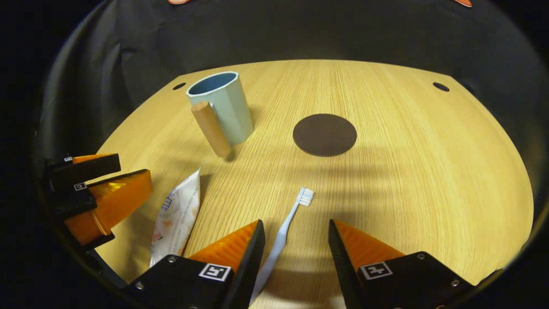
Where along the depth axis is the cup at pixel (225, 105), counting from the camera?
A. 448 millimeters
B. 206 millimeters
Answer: B. 206 millimeters
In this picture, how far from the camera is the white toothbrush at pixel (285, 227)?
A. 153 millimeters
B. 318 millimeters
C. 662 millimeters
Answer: A. 153 millimeters
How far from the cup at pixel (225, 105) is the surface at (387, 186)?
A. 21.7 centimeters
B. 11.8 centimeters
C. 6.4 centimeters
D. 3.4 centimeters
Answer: A. 21.7 centimeters
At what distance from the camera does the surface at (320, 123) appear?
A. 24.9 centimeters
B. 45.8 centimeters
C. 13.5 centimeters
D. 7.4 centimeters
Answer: A. 24.9 centimeters
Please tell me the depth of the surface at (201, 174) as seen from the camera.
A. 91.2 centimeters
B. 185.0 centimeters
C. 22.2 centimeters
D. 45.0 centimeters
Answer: C. 22.2 centimeters
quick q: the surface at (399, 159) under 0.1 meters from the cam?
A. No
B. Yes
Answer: A. No
